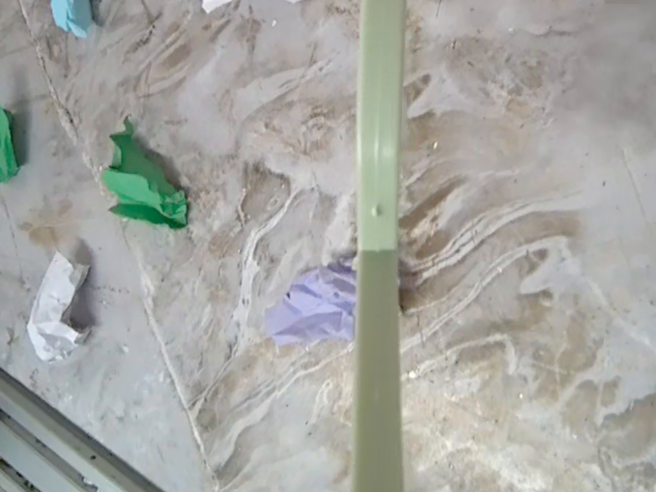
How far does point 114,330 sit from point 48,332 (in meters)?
0.04

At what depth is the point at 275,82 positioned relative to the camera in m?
0.35

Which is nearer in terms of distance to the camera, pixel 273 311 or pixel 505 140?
pixel 505 140

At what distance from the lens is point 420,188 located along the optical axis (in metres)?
0.31

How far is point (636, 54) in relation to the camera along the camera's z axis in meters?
0.25

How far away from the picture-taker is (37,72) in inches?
18.13

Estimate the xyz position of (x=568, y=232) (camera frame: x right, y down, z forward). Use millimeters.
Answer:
(104, -6, 274)

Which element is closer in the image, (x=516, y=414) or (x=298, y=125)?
(x=516, y=414)

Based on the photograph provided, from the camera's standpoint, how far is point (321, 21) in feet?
1.10

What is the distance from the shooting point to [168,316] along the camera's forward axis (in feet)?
1.32

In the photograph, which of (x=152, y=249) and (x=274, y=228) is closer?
(x=274, y=228)

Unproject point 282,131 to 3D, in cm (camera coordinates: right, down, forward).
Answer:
(-2.4, -5.9, 35.1)

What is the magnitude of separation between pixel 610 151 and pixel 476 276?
79 millimetres

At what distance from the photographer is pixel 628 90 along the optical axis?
0.26 metres

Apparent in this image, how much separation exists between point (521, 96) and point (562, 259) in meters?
0.07

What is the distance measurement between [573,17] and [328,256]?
16.1cm

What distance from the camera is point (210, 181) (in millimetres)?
381

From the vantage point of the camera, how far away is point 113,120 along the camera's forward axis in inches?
16.59

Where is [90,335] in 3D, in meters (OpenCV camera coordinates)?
(-0.152, 0.052, 0.441)

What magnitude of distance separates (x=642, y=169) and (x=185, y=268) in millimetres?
256

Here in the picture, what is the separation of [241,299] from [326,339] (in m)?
0.06

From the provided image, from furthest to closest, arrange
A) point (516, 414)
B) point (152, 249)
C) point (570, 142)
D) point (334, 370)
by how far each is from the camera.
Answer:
1. point (152, 249)
2. point (334, 370)
3. point (516, 414)
4. point (570, 142)

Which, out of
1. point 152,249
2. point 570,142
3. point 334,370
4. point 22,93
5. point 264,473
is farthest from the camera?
point 22,93
